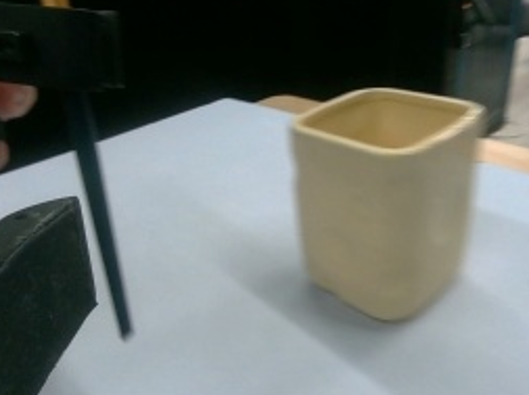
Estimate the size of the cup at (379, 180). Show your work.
Actual span ≈ 13.5 cm
Edges: (360, 309), (393, 88)
Span in the image = √((393 - 360)² + (309 - 88)²) = 223 px
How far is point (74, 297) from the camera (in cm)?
8.2
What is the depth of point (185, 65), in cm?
92.8
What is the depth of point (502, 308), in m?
0.268
